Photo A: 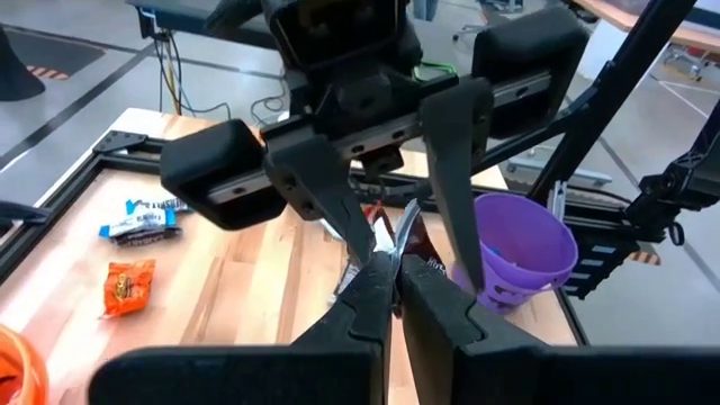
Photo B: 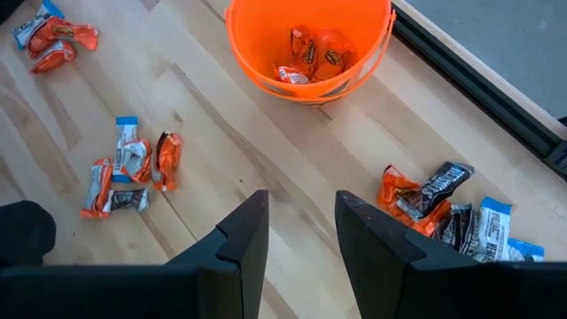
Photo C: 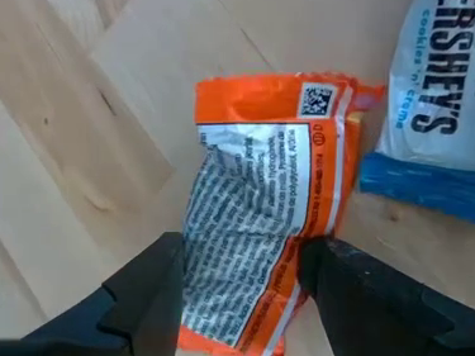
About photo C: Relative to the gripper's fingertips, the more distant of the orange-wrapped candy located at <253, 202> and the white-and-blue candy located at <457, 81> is the white-and-blue candy.
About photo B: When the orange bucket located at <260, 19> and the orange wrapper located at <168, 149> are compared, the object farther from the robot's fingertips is the orange wrapper.
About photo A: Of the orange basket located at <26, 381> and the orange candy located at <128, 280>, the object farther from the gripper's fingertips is the orange candy.
